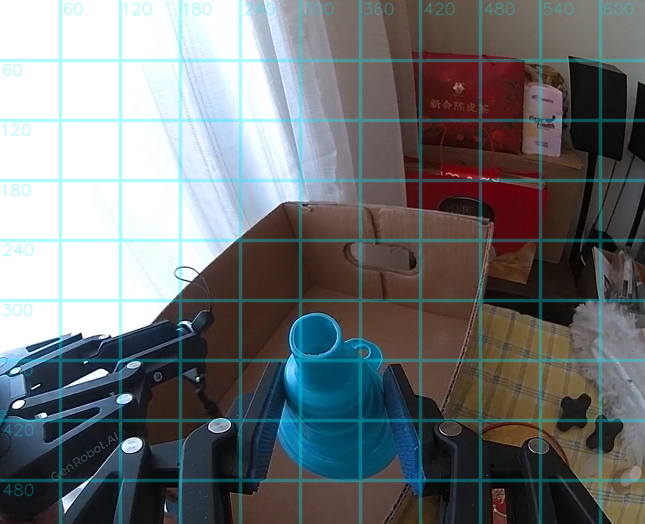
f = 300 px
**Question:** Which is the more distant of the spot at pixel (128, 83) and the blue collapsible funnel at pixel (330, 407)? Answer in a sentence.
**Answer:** For the spot at pixel (128, 83) versus the blue collapsible funnel at pixel (330, 407), the deeper object is the spot at pixel (128, 83).

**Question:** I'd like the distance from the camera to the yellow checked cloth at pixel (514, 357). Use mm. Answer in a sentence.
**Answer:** The estimated depth of the yellow checked cloth at pixel (514, 357) from the camera is 278 millimetres.

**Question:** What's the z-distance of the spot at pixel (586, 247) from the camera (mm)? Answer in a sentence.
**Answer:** The spot at pixel (586, 247) is at a depth of 664 millimetres.

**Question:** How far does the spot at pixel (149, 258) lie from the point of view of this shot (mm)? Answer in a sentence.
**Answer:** Looking through the camera, the spot at pixel (149, 258) is about 323 millimetres away.

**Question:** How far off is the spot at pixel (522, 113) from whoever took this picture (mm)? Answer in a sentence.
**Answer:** The spot at pixel (522, 113) is at a depth of 461 millimetres.

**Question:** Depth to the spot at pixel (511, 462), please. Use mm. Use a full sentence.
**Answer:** The camera's distance to the spot at pixel (511, 462) comes out to 56 millimetres.

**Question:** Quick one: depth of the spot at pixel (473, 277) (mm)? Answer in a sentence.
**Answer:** Along the camera's viewing axis, the spot at pixel (473, 277) is 287 millimetres out.

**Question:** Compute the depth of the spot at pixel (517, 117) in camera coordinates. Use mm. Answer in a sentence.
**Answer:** From where the picture was taken, the spot at pixel (517, 117) is about 461 millimetres away.

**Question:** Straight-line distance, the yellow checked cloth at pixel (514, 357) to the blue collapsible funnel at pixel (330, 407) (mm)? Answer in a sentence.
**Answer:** From the yellow checked cloth at pixel (514, 357) to the blue collapsible funnel at pixel (330, 407) it is 289 millimetres.

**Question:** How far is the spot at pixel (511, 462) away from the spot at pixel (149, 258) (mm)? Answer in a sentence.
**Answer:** Going straight from the spot at pixel (511, 462) to the spot at pixel (149, 258) covers 377 millimetres.

